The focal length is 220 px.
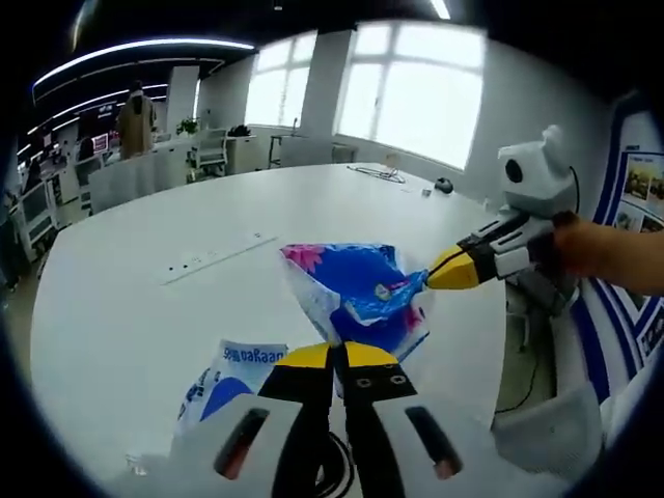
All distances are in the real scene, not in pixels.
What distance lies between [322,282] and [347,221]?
53.8 centimetres

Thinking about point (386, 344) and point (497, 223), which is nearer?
point (386, 344)

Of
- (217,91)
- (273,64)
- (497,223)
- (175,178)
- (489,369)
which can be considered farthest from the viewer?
(217,91)

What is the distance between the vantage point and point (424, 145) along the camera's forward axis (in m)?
2.086

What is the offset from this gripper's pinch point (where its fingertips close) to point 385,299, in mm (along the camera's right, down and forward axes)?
(39, -11, 37)

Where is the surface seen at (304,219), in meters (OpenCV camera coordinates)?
(-0.098, -0.081, 0.634)

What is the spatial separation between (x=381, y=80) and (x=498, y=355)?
2.827 meters

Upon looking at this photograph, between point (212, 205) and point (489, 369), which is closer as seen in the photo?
point (489, 369)

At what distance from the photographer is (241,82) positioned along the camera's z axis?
10.843ft

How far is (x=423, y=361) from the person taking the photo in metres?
0.286

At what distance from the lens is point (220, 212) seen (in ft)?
1.935

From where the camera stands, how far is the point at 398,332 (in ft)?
0.491

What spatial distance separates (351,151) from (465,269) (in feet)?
8.587

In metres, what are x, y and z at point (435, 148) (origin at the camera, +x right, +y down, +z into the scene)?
(1.052, -1.062, 2.026)

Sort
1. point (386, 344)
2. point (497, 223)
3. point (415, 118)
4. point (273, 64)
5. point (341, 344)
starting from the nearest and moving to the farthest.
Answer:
1. point (341, 344)
2. point (386, 344)
3. point (497, 223)
4. point (415, 118)
5. point (273, 64)

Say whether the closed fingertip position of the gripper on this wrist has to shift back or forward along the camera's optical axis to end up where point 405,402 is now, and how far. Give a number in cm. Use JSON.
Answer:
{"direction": "back", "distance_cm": 6.7}

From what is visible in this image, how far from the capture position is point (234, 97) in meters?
3.539

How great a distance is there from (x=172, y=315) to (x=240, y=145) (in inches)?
126.18

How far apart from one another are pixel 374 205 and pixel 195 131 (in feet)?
10.460

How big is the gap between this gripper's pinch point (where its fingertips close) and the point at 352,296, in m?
0.033

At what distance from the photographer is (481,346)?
31.5cm

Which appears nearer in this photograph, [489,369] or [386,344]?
[386,344]

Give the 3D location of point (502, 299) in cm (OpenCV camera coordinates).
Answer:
(43.8, 13.9, 44.7)

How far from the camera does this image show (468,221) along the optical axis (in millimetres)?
953

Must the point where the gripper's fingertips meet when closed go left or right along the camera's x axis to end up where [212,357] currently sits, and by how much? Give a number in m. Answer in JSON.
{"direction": "left", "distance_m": 0.168}

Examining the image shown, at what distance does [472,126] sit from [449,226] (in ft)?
5.580

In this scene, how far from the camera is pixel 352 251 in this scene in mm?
163
